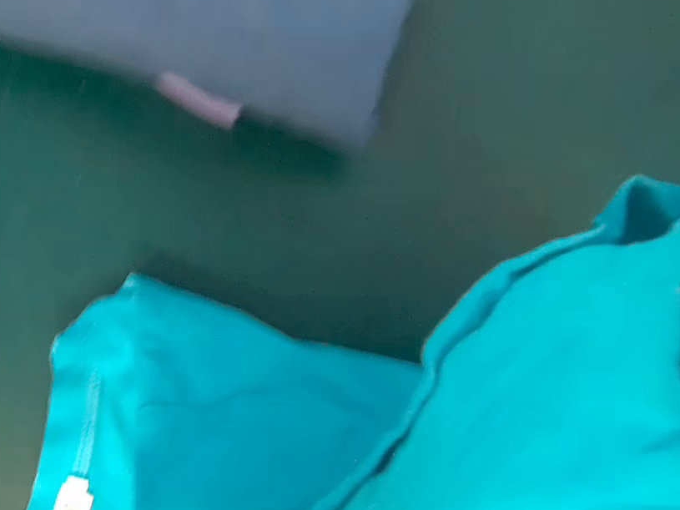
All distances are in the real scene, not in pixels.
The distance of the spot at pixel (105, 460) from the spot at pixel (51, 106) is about 0.16 m.
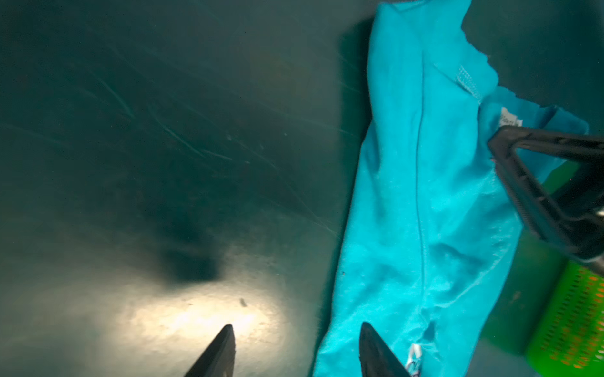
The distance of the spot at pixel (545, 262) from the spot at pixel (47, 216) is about 0.51 m.
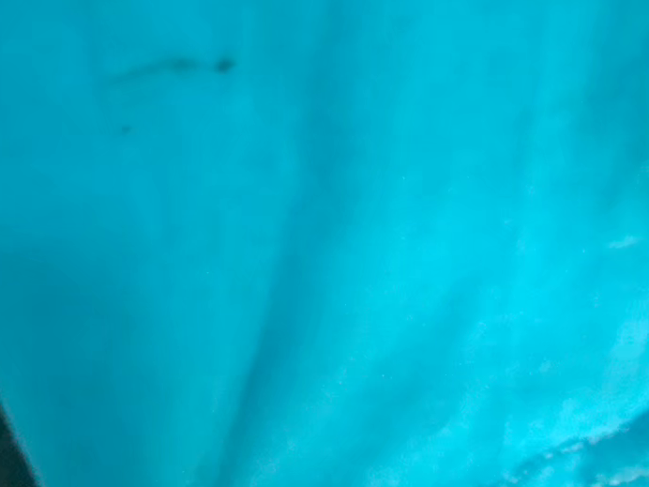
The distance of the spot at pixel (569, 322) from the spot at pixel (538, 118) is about 0.03 m.
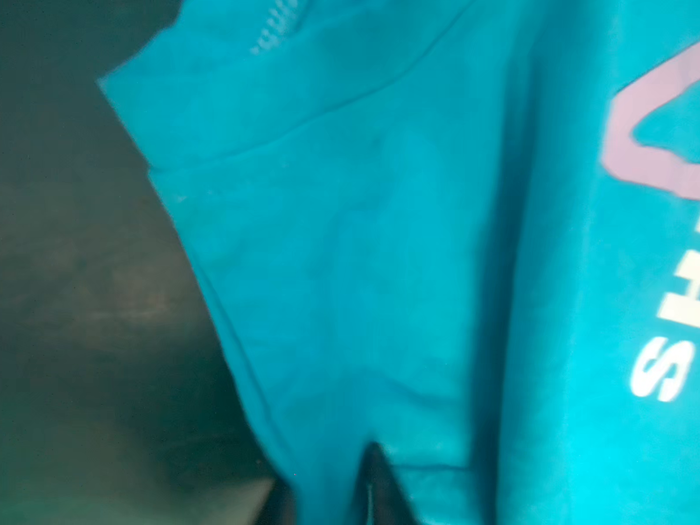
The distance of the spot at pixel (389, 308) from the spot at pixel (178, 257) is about 0.06 m.
